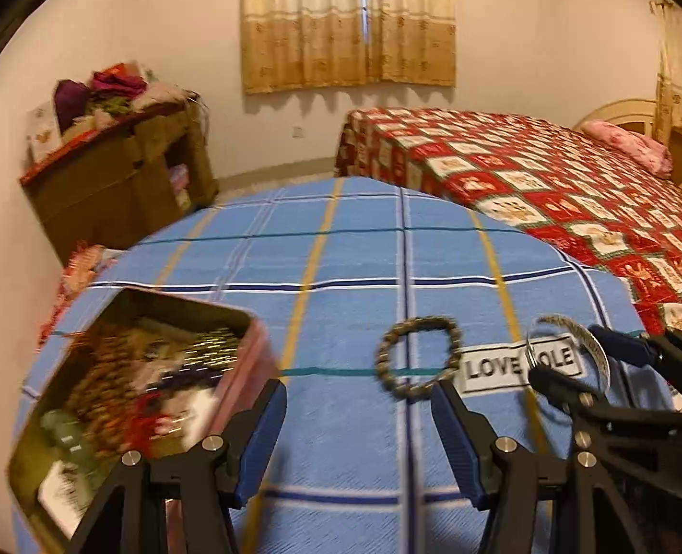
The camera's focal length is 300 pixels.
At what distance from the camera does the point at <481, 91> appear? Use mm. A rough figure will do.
1825
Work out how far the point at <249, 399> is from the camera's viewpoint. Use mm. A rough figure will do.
143
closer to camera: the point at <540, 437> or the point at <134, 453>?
point at <134, 453>
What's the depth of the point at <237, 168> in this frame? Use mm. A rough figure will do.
2012
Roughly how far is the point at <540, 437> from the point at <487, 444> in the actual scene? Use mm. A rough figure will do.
99
